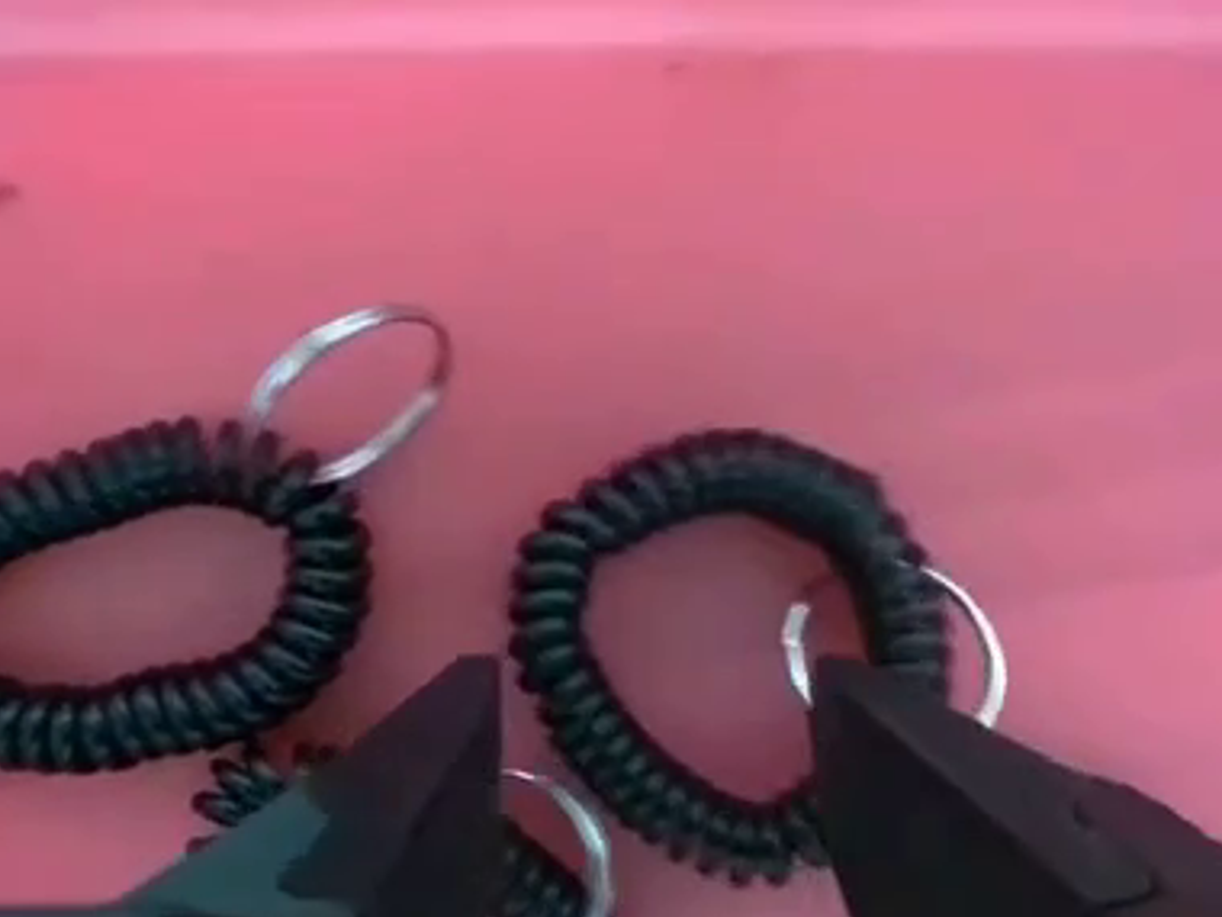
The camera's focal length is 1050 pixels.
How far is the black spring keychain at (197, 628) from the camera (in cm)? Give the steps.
Real size ≈ 3.7 cm
Edge pixels: (111, 438), (246, 734)
Size in pixels = √((246 - 111)² + (734 - 438)²) = 325 px
Depth = focal length · real size / size in pixels = 1050 · 3.7 / 325 = 12.0 cm
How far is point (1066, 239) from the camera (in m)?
0.13
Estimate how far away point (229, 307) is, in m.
0.12
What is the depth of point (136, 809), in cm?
12.5
